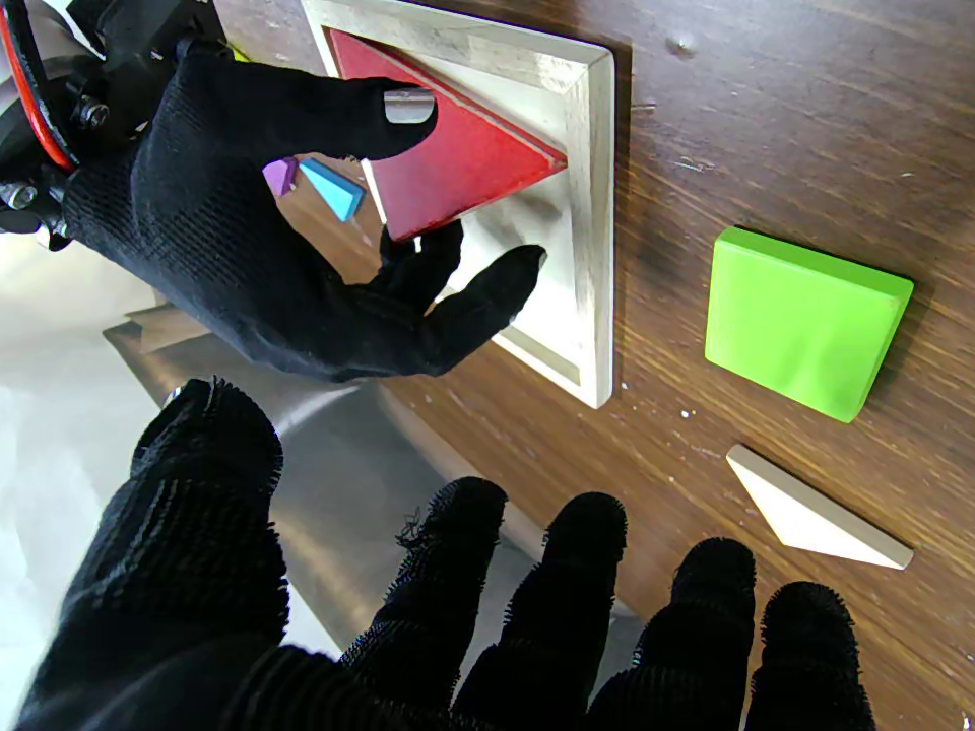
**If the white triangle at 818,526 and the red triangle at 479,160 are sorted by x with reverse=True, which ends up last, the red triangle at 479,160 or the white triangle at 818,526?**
the red triangle

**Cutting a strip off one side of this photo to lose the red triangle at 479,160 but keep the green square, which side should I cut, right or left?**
left

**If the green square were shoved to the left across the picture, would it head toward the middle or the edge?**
the middle

